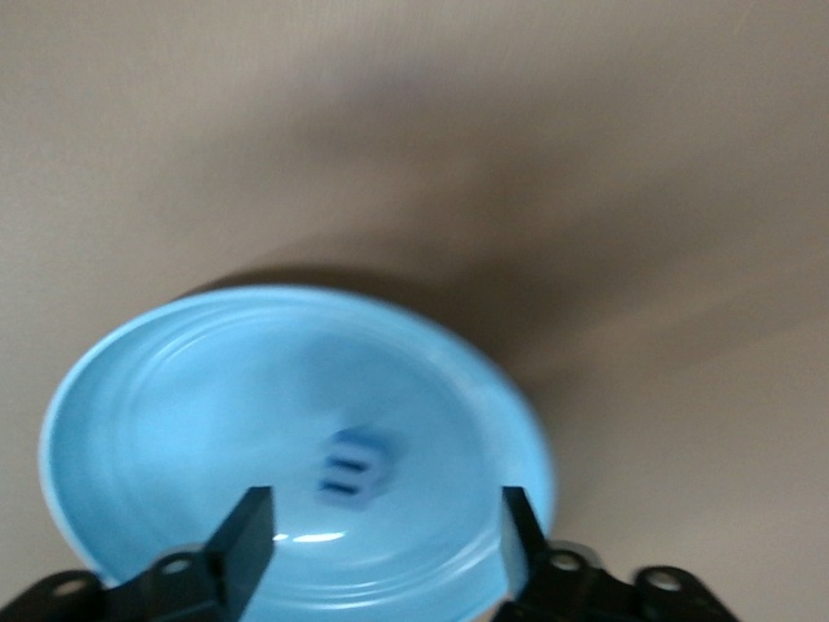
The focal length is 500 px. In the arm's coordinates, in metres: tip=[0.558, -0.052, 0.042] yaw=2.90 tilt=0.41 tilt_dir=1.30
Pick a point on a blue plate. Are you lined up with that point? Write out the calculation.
Blue plate: at (156, 426)
Going straight down, the gripper lands at: (393, 422)
Error right in the picture ≈ -0.098 m
Error up in the picture ≈ -0.001 m
Picture right, in the arm's axes = (cos(yaw), sin(yaw)) = (cos(2.90), sin(2.90)) = (-0.971, 0.239)
Picture up, in the arm's axes = (-sin(yaw), cos(yaw)) = (-0.239, -0.971)
Move = error right * picture right + error up * picture up = -0.098 * (-0.971, 0.239) + (-0.001) * (-0.239, -0.971) = (0.095, -0.022) m
Goal = tip + move = (0.558, -0.052) + (0.095, -0.022) = (0.653, -0.074) m
Length of the move = sqrt(0.095^2 + (-0.022)^2) = 0.098 m
Lined up (within 0.02 m)? 0.098 >= 0.02, so no
